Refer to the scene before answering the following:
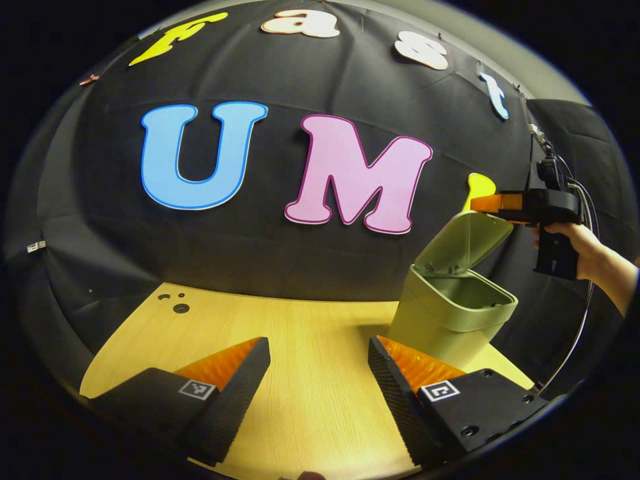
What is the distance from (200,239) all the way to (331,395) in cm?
54.0

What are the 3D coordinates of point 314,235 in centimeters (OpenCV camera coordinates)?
(-1.5, -1.3, 56.0)

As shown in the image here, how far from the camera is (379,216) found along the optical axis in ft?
1.828

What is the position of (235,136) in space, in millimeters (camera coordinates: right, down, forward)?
(-193, -271, 408)

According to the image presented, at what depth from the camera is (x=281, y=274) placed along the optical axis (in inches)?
23.86

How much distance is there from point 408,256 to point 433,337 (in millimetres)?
374

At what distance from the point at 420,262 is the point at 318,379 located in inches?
14.31

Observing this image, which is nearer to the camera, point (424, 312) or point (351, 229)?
point (424, 312)

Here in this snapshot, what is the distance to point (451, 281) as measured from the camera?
46.2 cm

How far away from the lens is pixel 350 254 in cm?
60.5

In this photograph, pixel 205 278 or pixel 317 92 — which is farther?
pixel 205 278

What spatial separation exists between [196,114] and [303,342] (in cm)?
70.5

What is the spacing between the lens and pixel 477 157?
51.1cm

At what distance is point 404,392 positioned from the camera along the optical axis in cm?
6.9

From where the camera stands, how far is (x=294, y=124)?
425 millimetres

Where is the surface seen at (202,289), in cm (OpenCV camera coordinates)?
(-39.7, 18.9, 62.5)

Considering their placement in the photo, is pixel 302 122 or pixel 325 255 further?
pixel 325 255

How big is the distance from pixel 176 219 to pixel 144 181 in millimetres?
154

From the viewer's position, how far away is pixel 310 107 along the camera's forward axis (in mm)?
414

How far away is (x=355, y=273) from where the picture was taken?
0.639 m

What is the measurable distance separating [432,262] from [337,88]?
0.524 m
